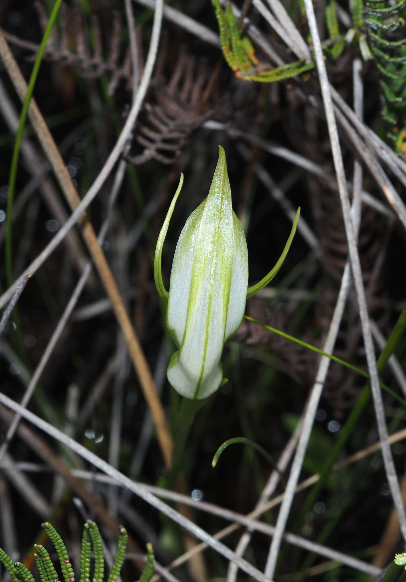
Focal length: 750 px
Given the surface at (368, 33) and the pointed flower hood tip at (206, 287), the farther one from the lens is the surface at (368, 33).
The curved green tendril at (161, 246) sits 8.8 centimetres from the camera.
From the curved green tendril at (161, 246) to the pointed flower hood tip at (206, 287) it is 0.7 centimetres.
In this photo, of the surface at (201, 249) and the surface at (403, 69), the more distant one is the surface at (403, 69).
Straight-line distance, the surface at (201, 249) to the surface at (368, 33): 5.0 centimetres.
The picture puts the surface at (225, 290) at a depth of 8.9 centimetres.
